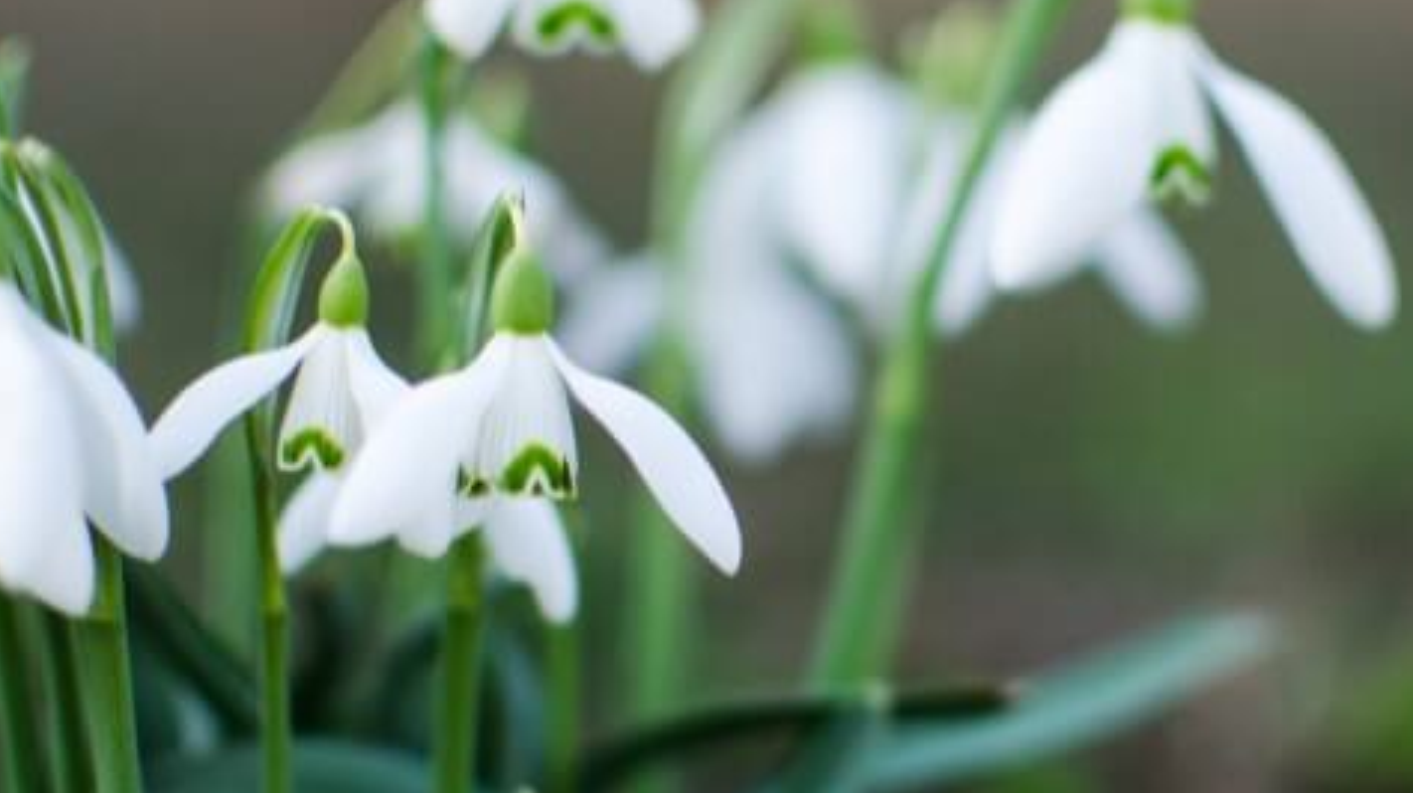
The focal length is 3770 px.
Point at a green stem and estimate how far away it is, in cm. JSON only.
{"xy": [913, 332], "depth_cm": 43.7}
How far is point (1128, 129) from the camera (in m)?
0.383
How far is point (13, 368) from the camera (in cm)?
32.0
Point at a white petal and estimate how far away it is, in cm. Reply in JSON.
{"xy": [1310, 195], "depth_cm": 38.7}
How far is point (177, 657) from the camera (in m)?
0.413
